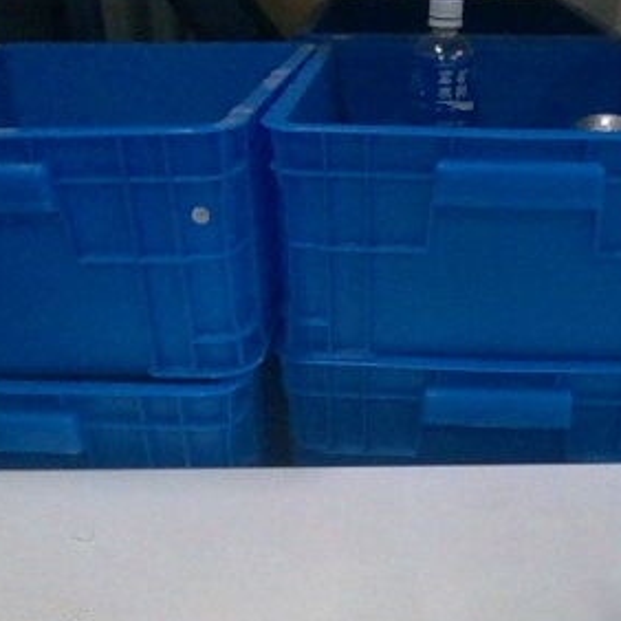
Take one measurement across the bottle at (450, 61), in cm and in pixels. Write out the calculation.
True size: about 5.4 cm
Opposite edges: (415, 63), (472, 60)
Size in the image = sqrt((472 - 415)^2 + (63 - 60)^2) = 57 px
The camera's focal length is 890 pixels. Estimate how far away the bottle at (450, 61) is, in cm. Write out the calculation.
Distance from the camera = focal length * true size / size in the image = 890 * 5.4 / 57 = 84.3 cm
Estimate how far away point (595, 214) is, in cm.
56.3
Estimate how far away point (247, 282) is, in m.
0.575
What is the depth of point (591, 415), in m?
0.637
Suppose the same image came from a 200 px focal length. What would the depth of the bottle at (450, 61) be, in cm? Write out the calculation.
Distance from the camera = focal length * true size / size in the image = 200 * 5.4 / 57 = 18.9 cm
